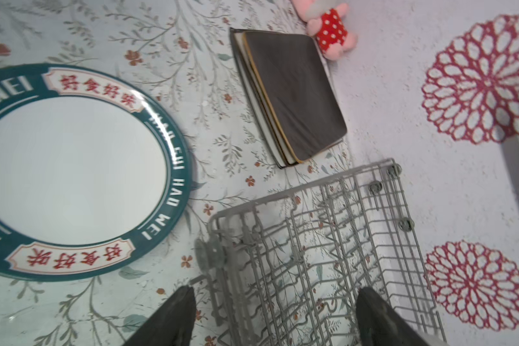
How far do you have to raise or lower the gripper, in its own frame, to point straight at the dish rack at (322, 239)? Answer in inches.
7.9 in down

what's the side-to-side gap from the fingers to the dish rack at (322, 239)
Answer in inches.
3.6 in to the right

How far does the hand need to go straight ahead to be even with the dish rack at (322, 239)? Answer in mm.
255 mm

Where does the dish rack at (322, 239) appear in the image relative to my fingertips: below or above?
above

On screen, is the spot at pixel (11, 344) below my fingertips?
yes

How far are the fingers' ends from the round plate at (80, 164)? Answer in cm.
22.2 cm

